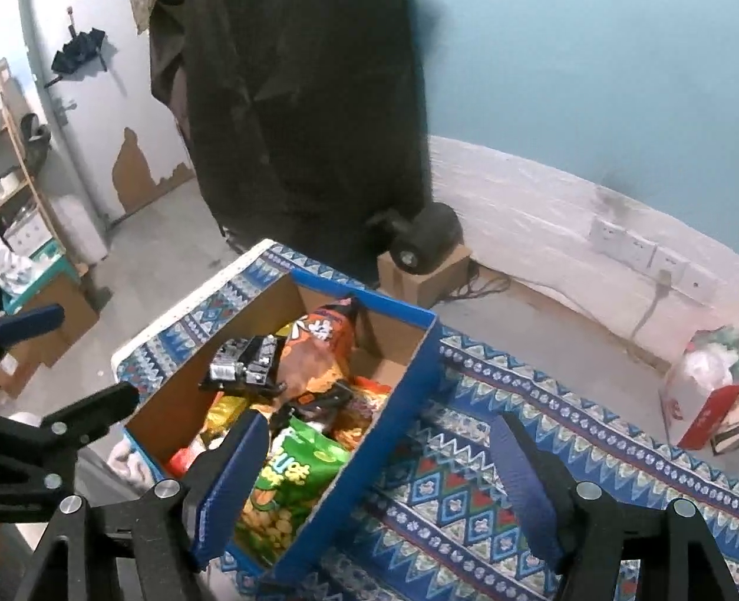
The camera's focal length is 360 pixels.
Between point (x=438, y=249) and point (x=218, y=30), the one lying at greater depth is point (x=438, y=249).
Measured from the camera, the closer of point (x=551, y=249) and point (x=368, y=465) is point (x=368, y=465).
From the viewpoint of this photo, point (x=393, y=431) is 35.9 cm away.
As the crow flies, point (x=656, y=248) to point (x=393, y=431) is 73.9 cm.
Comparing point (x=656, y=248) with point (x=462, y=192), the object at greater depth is point (x=462, y=192).
